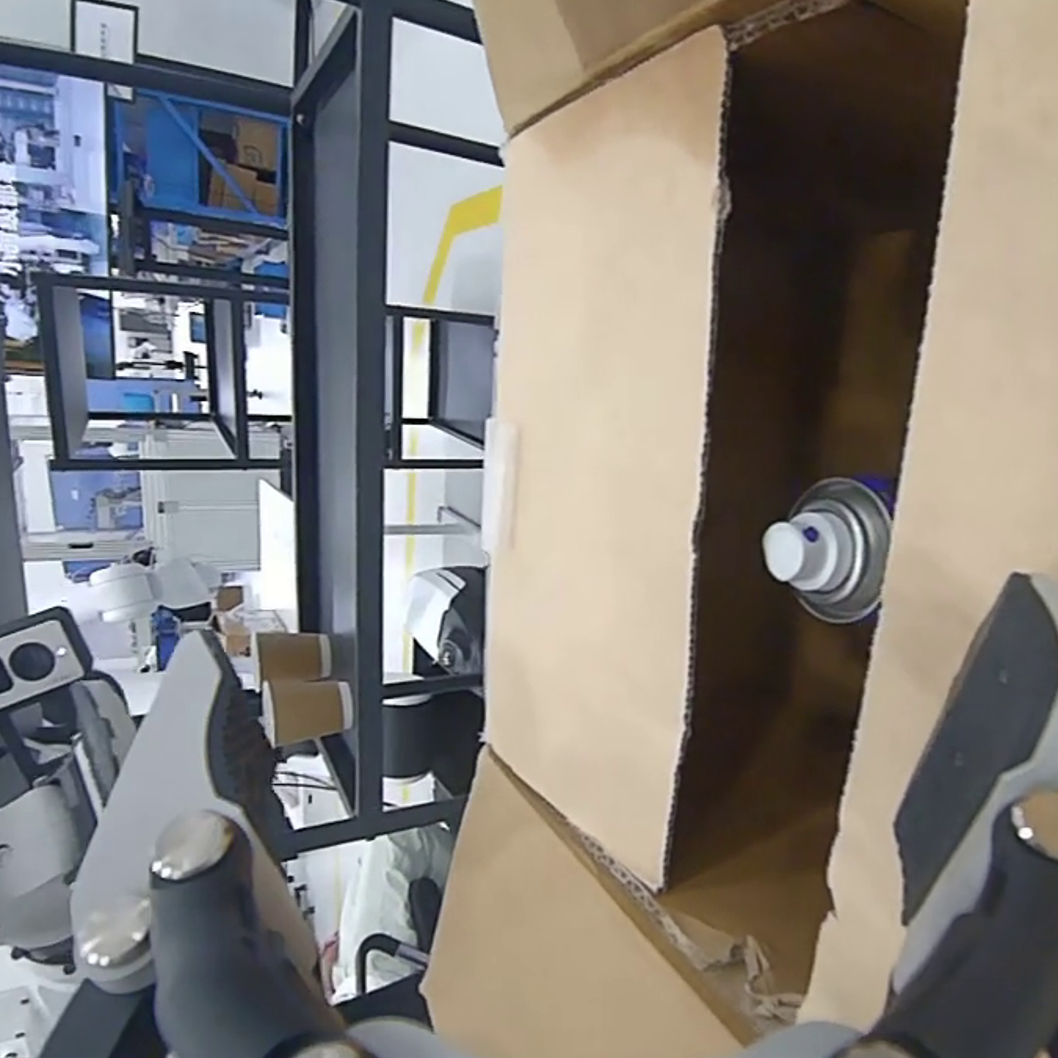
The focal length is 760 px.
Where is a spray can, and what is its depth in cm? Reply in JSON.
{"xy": [826, 549], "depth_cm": 20.5}
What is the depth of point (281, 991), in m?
0.07
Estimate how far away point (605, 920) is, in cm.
23.2
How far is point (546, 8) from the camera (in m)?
0.21
